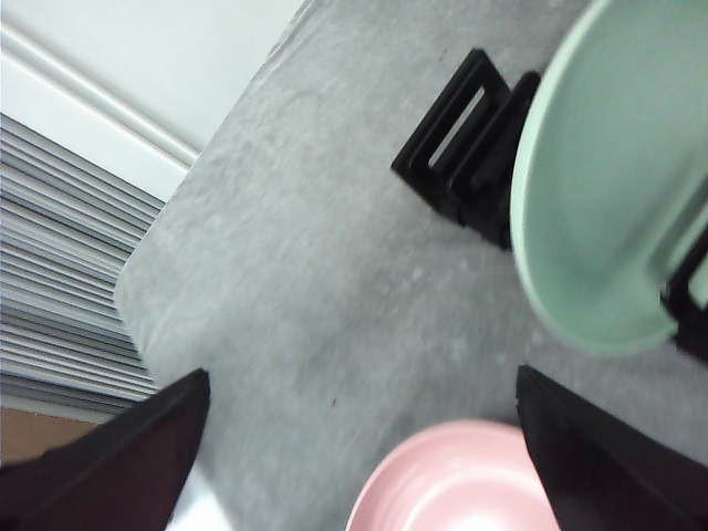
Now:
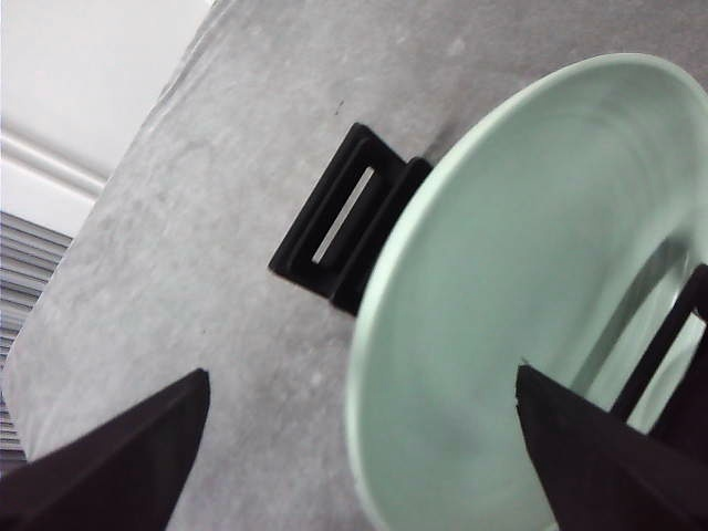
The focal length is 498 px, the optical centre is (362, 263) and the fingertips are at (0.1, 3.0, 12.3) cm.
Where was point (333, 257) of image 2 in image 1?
[446, 161]
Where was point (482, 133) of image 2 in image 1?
out of view
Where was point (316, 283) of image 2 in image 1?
[428, 187]
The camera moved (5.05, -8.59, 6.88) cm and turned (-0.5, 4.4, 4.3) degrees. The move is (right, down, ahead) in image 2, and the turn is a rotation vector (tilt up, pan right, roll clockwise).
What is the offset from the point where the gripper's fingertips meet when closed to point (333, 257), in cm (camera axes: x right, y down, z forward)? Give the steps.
In image 1: (446, 161)
Lens distortion: small
Without the rotation = (446, 161) rotated by (0.5, -4.4, -4.3) degrees = (399, 153)
Parallax in y = 153 - 257 = -104 px
Pixels from centre = 153 - 263 = -110 px
Depth = (focal length * move down - pixels from centre * move ahead) / parallax = (498 * (-8.59) - (-110) * 6.88) / (-104) = (-4277.82 - (-756.8)) / (-104) = -3521.02 / (-104) = 33.9 cm
Right of the camera = (x - centre x) * depth / focal length = (333 - 362) * 33.9 / 498 = -2.0 cm
Down from the camera = (y - centre y) * depth / focal length = (257 - 263) * 33.9 / 498 = -0.4 cm
From the fingertips = (right, down, depth) - fingertips = (-2.0, -0.4, 33.9) - (0.1, 3.0, 12.3) = (-2.1, -3.4, 21.6) cm
Between the fingers? no
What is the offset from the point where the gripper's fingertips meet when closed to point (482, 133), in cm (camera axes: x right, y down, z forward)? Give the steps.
In image 1: out of view, so can't triangulate
Estimated depth ≈ 13.9 cm
Right of the camera = (x - centre x) * depth / focal length = (482 - 362) * 13.9 / 498 = 3.3 cm
Down from the camera = (y - centre y) * depth / focal length = (133 - 263) * 13.9 / 498 = -3.6 cm
From the fingertips = (right, down, depth) - fingertips = (3.3, -3.6, 13.9) - (0.1, 3.0, 12.3) = (3.2, -6.6, 1.6) cm
Between the fingers? no
